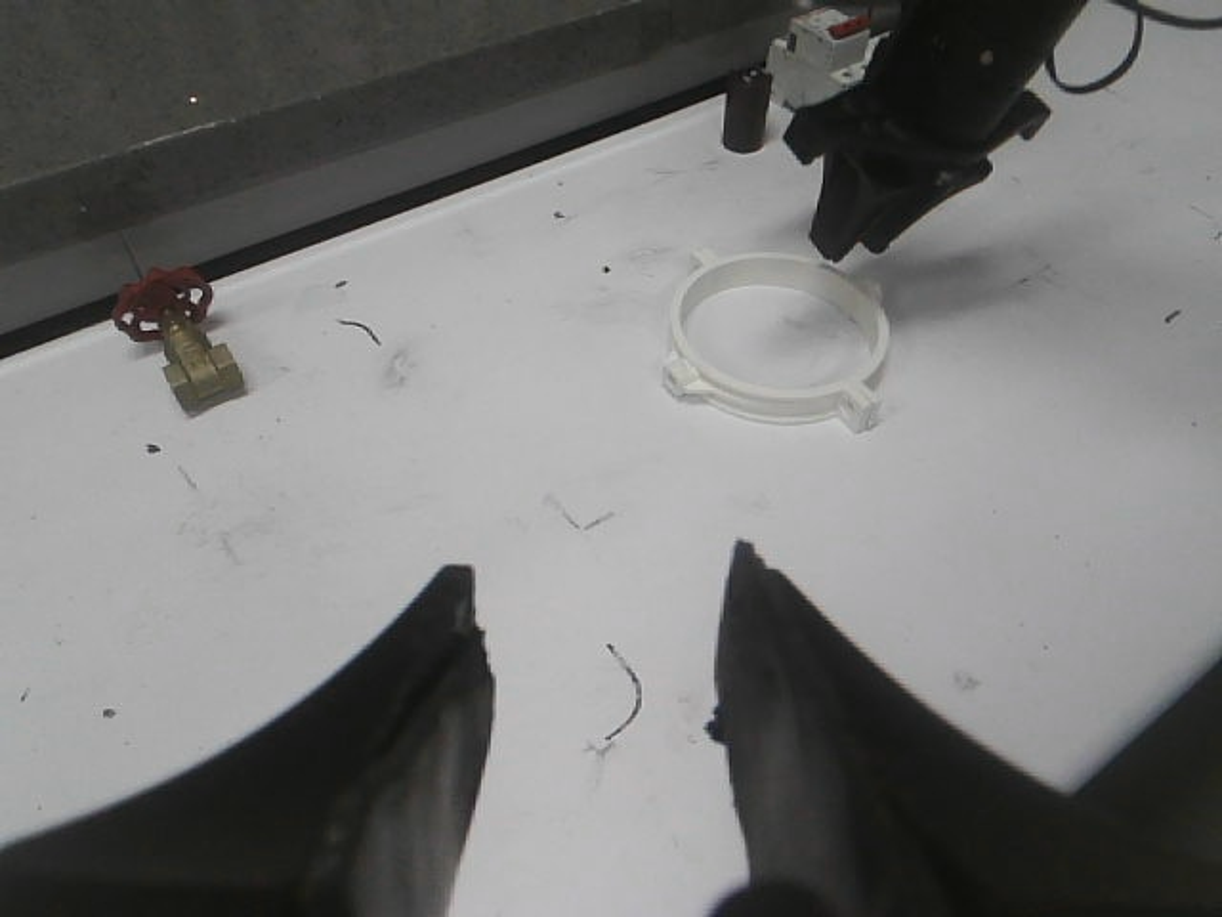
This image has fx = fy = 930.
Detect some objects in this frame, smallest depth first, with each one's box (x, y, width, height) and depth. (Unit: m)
- white plastic ring: [664, 250, 226, 182], 0.478 m
- brass valve: [113, 267, 131, 146], 0.505 m
- black cylinder: [722, 69, 49, 84], 0.633 m

